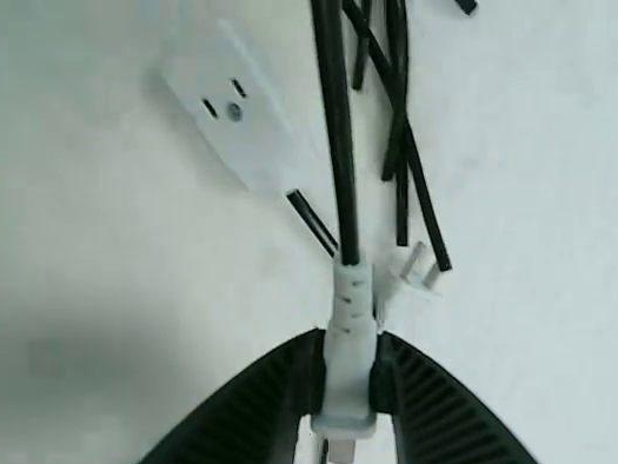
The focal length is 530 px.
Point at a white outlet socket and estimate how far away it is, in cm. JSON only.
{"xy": [216, 77], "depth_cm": 18.5}
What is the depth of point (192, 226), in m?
0.204
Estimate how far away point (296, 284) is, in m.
0.214
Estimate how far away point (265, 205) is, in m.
0.203
